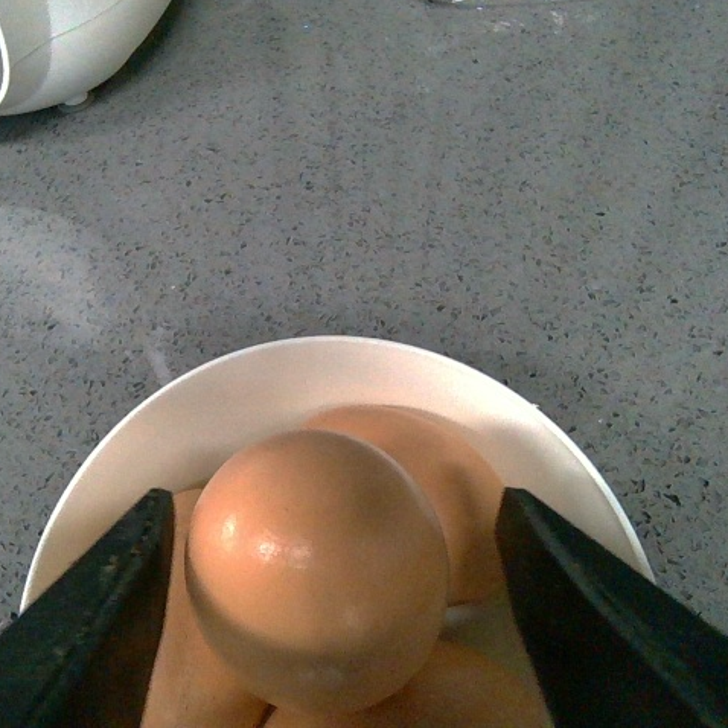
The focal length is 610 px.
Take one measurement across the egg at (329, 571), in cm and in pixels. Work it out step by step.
True size ≈ 3.8 cm
Edge pixels: (186, 571), (447, 571)
Apparent size = 447 − 186 = 261 px
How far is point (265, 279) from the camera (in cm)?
21.6
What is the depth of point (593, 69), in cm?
26.1
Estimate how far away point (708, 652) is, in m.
0.063
